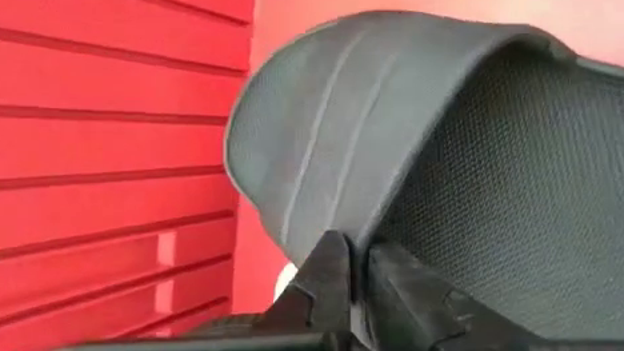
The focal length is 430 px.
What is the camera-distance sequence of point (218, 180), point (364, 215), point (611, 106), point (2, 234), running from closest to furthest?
point (364, 215) → point (611, 106) → point (2, 234) → point (218, 180)

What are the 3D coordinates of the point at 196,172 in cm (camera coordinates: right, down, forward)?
(-7.3, -0.2, 27.4)

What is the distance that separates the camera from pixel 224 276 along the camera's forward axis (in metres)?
0.306

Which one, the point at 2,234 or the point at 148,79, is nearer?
the point at 2,234

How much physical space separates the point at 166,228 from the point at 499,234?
0.623ft

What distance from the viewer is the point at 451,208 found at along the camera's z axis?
0.505ft

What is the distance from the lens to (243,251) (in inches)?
12.05

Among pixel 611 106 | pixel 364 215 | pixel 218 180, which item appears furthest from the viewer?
pixel 218 180

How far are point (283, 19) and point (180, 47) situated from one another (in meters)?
0.068

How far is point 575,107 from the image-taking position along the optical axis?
0.149 metres

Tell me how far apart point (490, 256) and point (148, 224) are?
18.7cm

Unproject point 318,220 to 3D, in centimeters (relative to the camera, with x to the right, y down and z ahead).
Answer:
(0.2, 1.3, 12.4)

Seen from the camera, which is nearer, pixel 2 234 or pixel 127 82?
pixel 2 234

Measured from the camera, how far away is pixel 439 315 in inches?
2.53

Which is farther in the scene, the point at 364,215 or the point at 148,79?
the point at 148,79

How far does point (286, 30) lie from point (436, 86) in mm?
188

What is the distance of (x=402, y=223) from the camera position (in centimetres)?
15.4

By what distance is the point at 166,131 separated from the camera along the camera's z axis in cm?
25.1

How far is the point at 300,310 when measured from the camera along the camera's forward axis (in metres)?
0.066

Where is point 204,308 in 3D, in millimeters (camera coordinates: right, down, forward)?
(-74, 91, 298)

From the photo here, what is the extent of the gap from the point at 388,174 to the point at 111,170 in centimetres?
17.5

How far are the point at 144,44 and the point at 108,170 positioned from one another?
0.229ft

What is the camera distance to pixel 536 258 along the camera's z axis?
0.154 m
